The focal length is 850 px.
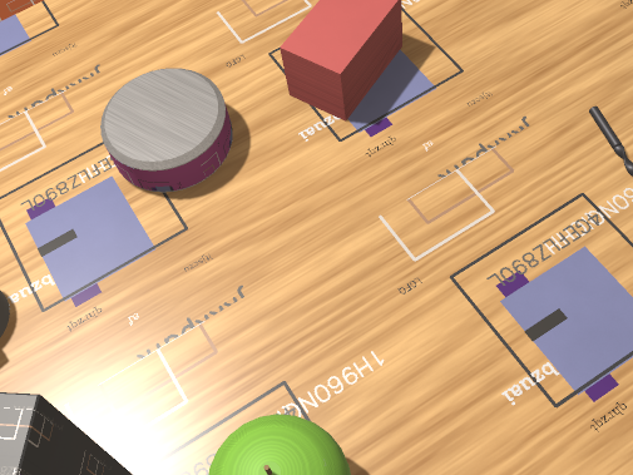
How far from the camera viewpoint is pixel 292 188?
22.30 inches

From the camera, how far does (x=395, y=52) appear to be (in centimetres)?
61.0

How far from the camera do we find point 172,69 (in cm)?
58.2

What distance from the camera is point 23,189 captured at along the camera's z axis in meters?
0.588

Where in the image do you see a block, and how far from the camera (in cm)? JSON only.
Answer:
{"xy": [342, 45], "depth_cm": 55.6}

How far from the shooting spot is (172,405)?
1.647 ft

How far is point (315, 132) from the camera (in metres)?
0.587

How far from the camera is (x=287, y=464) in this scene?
1.346ft
